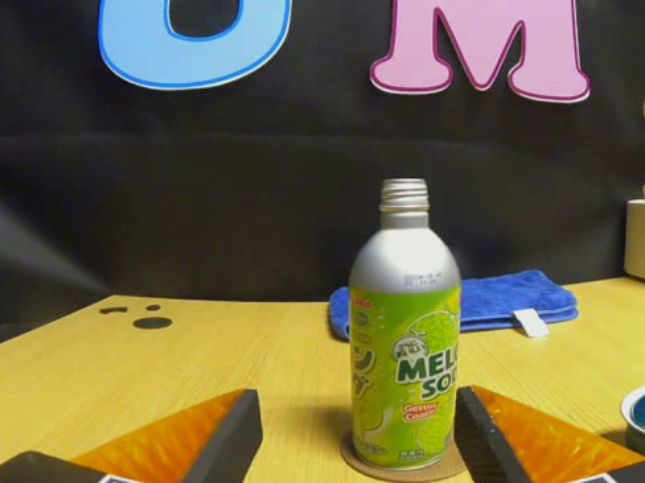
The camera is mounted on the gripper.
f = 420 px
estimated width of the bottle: 6 cm.
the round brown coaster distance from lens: 21 cm.
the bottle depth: 20 cm.
